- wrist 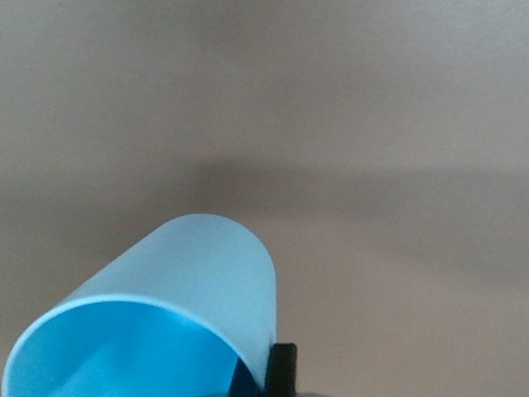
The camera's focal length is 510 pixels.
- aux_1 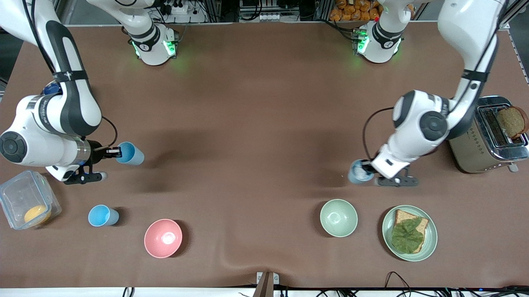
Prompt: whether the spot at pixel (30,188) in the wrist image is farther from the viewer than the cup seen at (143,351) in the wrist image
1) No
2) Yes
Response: 2

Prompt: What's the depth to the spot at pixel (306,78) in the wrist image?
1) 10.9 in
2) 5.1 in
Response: 1

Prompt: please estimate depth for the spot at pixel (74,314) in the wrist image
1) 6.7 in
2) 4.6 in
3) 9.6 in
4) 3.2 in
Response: 1

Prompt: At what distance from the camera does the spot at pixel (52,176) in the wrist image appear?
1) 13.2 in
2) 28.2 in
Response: 1

